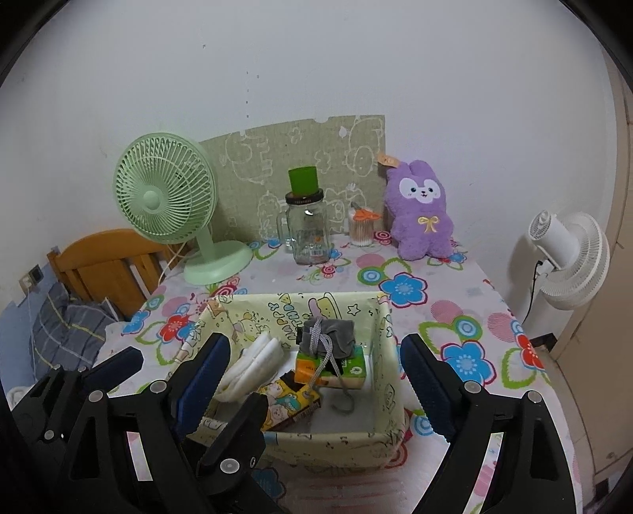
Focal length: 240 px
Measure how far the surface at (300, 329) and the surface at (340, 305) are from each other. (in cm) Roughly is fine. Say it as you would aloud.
five centimetres
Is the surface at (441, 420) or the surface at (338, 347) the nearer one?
the surface at (441, 420)
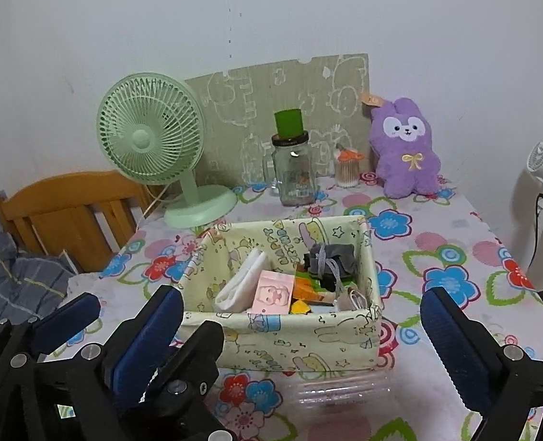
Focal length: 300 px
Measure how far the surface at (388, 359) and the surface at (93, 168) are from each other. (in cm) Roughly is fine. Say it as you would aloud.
eighty-eight centimetres
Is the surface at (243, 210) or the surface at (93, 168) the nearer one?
the surface at (243, 210)
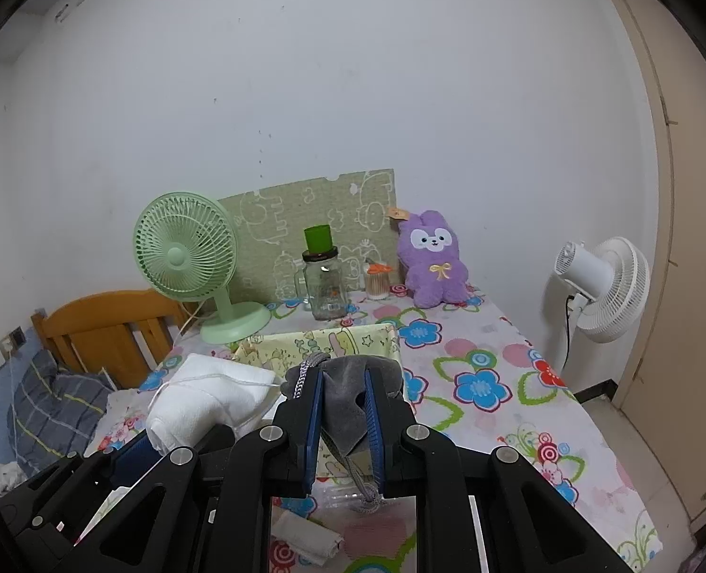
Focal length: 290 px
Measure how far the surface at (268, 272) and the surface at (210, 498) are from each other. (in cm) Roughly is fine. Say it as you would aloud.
sixty-seven centimetres
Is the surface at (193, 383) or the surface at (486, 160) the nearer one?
the surface at (193, 383)
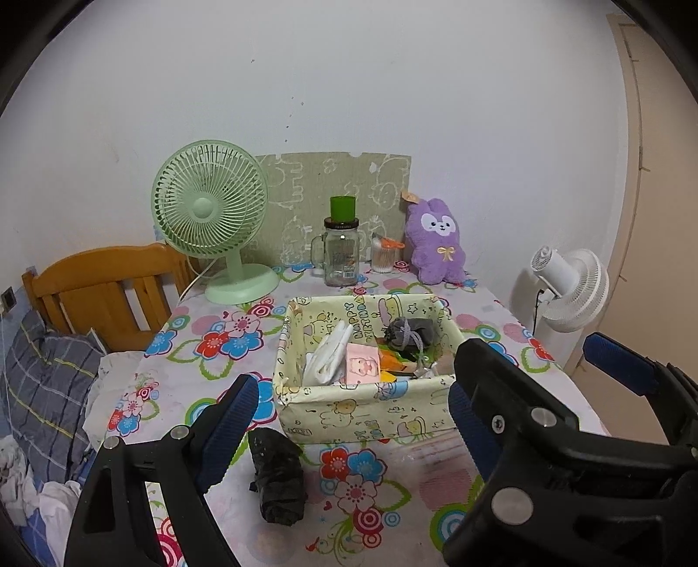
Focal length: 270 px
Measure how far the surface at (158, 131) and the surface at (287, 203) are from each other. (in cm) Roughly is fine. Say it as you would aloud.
forty-one centimetres
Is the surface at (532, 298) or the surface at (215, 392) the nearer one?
the surface at (215, 392)
